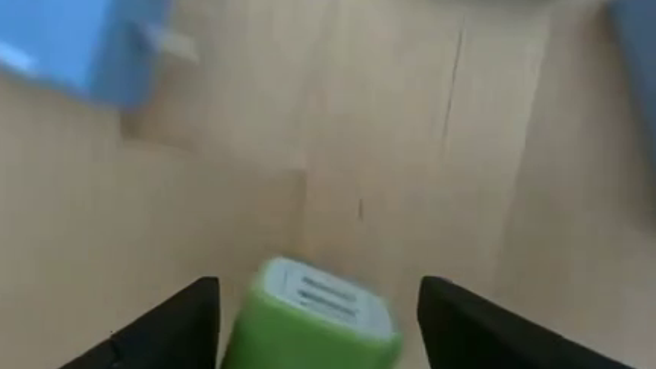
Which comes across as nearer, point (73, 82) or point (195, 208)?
point (73, 82)

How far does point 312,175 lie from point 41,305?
0.079m

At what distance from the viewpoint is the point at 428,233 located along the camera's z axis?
0.117 metres

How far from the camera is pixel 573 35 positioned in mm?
111

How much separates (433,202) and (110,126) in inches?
3.11

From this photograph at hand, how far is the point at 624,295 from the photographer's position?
117 mm

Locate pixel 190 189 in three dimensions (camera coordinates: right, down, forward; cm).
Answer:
(-3.3, 0.1, 11.7)

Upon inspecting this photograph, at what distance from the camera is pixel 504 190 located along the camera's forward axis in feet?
0.378

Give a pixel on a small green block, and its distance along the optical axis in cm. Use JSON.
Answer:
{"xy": [301, 366], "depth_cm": 8.3}

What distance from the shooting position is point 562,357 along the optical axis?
0.070m

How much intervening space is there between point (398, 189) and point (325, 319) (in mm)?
43

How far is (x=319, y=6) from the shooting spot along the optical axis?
0.112 metres

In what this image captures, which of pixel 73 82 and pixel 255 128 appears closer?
pixel 73 82

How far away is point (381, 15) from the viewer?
0.112 meters

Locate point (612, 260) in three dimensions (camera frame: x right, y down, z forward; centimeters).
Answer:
(6.4, 1.7, 11.6)

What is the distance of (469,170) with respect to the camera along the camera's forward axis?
0.115 meters

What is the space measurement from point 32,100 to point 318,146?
0.071 metres
